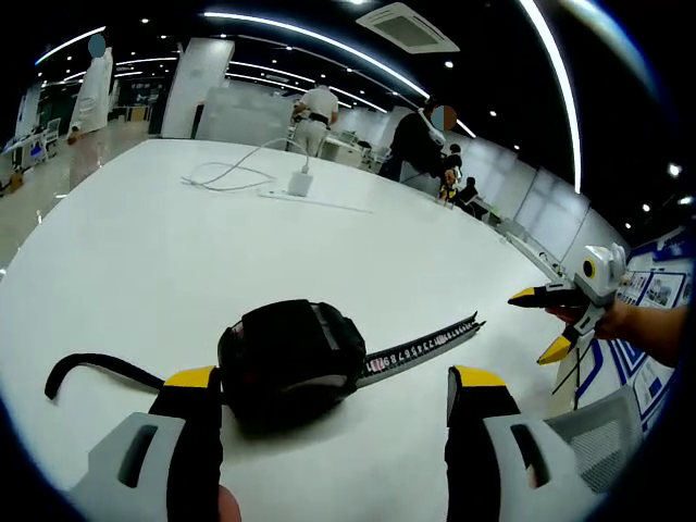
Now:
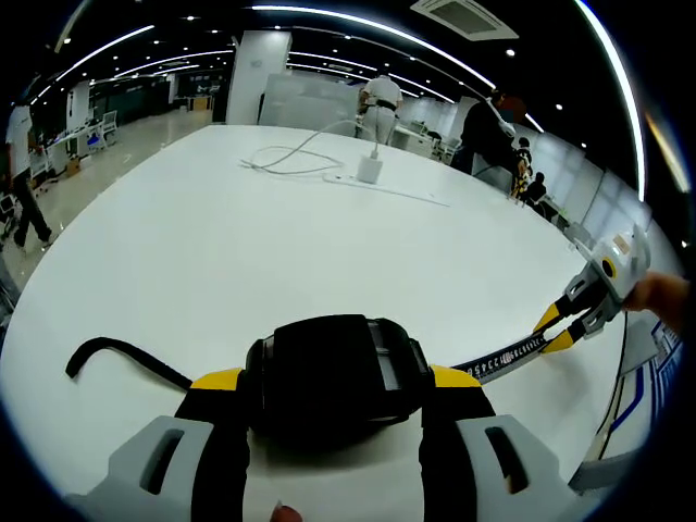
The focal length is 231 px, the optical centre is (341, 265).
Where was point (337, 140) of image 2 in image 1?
[271, 155]
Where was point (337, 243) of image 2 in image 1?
[275, 253]
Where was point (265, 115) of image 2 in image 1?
[202, 128]
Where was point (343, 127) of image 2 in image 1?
[275, 141]
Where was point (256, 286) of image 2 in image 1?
[208, 295]
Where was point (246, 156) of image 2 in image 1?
[186, 172]
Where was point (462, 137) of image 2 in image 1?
[392, 146]
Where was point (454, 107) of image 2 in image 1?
[385, 116]
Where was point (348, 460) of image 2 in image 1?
[315, 437]
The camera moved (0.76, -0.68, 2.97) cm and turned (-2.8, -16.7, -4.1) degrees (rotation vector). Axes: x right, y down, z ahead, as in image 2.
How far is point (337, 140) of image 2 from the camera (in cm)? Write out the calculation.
Match in image 1: (271, 155)
Lens distortion: too large to triangulate
Depth by eye ≈ 76.3 cm
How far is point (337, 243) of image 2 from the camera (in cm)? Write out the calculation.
Match in image 1: (275, 253)
Lens distortion: small
With the camera's turn undone = (275, 253) rotated by (2.8, 16.7, 4.1) degrees = (345, 240)
Parallax in x = 345 - 337 = 8 px, too small to triangulate
Depth by eye ≈ 26.8 cm
